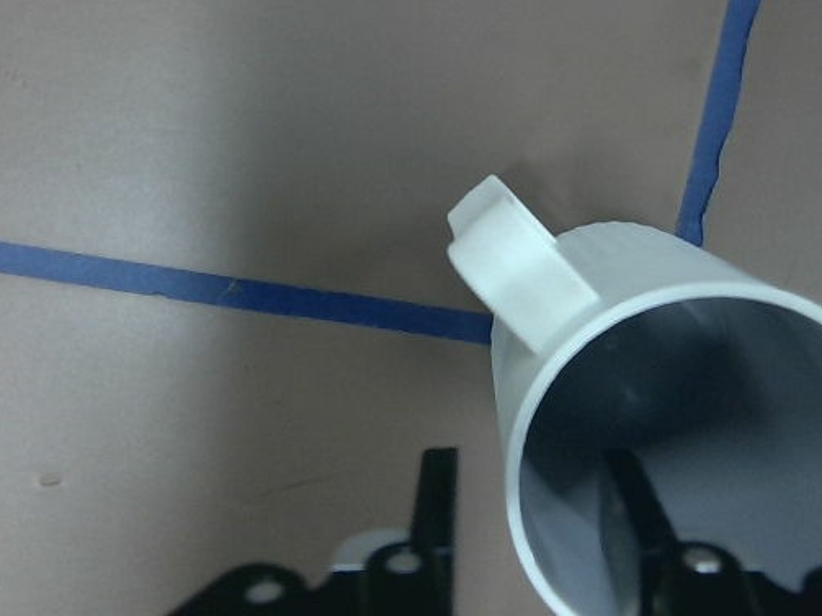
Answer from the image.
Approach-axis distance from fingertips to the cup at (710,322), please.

Estimated 8.6 centimetres.

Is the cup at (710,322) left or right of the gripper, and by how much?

From here, 6.6 centimetres right.

